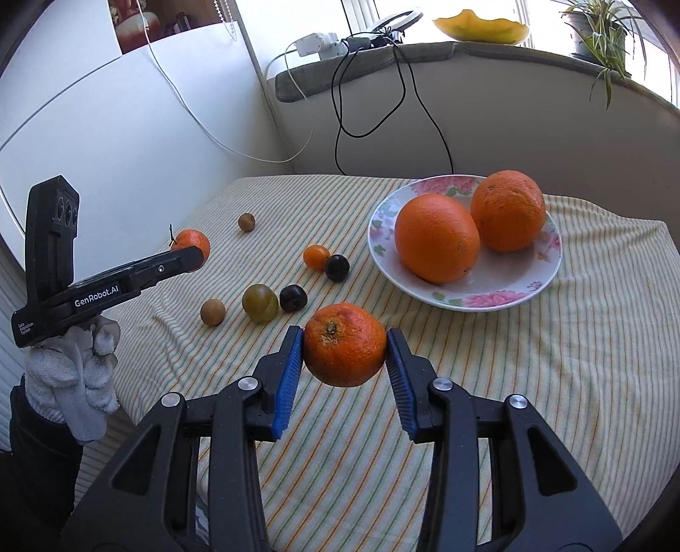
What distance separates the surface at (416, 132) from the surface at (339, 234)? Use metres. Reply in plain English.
The estimated distance from the surface at (339, 234) to the surface at (416, 132) is 0.319m.
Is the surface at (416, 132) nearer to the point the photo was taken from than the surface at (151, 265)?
No
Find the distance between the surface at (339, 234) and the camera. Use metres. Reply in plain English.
The surface at (339, 234) has a depth from the camera of 0.291m.
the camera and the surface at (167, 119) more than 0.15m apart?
Yes
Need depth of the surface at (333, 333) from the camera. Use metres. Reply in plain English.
The distance from the camera to the surface at (333, 333) is 0.106m.
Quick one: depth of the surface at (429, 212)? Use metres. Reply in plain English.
The depth of the surface at (429, 212) is 0.173m.
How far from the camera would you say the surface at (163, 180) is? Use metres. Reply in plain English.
The surface at (163, 180) has a depth from the camera of 0.398m.
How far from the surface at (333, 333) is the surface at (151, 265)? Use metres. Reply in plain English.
Between the surface at (151, 265) and the surface at (333, 333), the distance is 0.116m.
